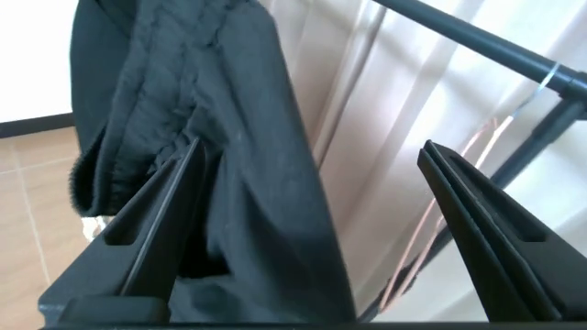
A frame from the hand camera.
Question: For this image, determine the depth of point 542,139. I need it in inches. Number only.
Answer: 13.1

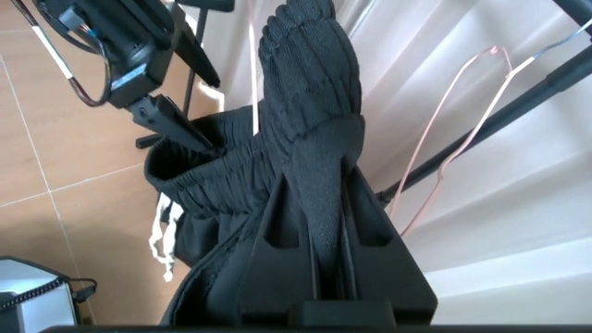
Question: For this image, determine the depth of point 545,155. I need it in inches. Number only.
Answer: 21.2

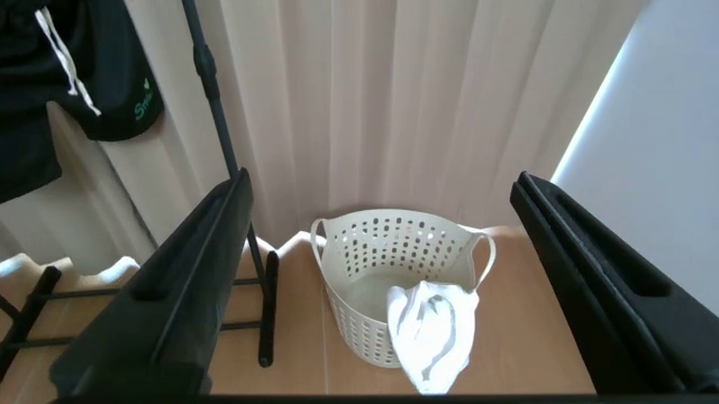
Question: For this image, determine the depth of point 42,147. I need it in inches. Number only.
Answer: 26.4

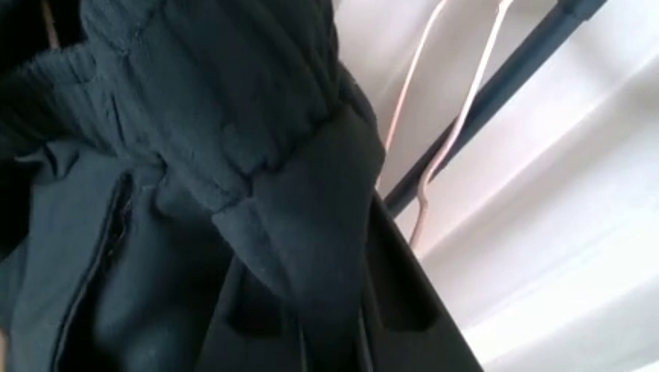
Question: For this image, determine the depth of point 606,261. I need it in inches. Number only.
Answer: 25.9

